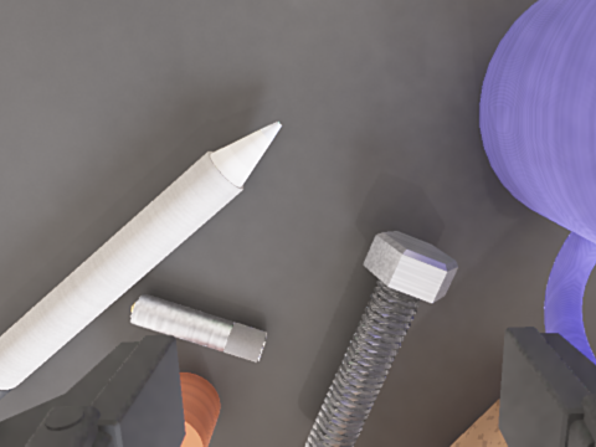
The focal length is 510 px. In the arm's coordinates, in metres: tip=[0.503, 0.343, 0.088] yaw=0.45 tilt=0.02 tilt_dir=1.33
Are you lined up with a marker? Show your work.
Marker: at (109, 272)
Where the gripper would land: (336, 257)
Error right in the image: about -0.070 m
Error up in the image: about 0.002 m
Image right, in the arm's axes = (cos(yaw), sin(yaw)) = (cos(0.45), sin(0.45)) = (0.900, 0.435)
Image up, in the arm's axes = (-sin(yaw), cos(yaw)) = (-0.435, 0.900)
Move = error right * image right + error up * image up = -0.070 * (0.900, 0.435) + 0.002 * (-0.435, 0.900) = (-0.064, -0.029) m
Target = tip + move = (0.503, 0.343) + (-0.064, -0.029) = (0.439, 0.314) m
Distance to move = sqrt((-0.064)^2 + (-0.029)^2) = 0.070 m
Lined up (within 0.02 m)? 0.070 >= 0.02, so no
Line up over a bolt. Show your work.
Bolt: at (380, 332)
Where the gripper would land: (336, 257)
Error right in the image: about 0.013 m
Error up in the image: about -0.020 m
Image right, in the arm's axes = (cos(yaw), sin(yaw)) = (cos(0.45), sin(0.45)) = (0.900, 0.435)
Image up, in the arm's axes = (-sin(yaw), cos(yaw)) = (-0.435, 0.900)
Move = error right * image right + error up * image up = 0.013 * (0.900, 0.435) + (-0.020) * (-0.435, 0.900) = (0.020, -0.012) m
Target = tip + move = (0.503, 0.343) + (0.020, -0.012) = (0.523, 0.331) m
Distance to move = sqrt(0.020^2 + (-0.012)^2) = 0.023 m
Already lined up (within 0.02 m)? 0.023 >= 0.02, so no
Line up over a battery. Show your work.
Battery: at (198, 327)
Where the gripper would land: (336, 257)
Error right in the image: about -0.046 m
Error up in the image: about -0.020 m
Image right, in the arm's axes = (cos(yaw), sin(yaw)) = (cos(0.45), sin(0.45)) = (0.900, 0.435)
Image up, in the arm's axes = (-sin(yaw), cos(yaw)) = (-0.435, 0.900)
Move = error right * image right + error up * image up = -0.046 * (0.900, 0.435) + (-0.020) * (-0.435, 0.900) = (-0.033, -0.038) m
Target = tip + move = (0.503, 0.343) + (-0.033, -0.038) = (0.470, 0.305) m
Distance to move = sqrt((-0.033)^2 + (-0.038)^2) = 0.050 m
Already lined up (within 0.02 m)? 0.050 >= 0.02, so no
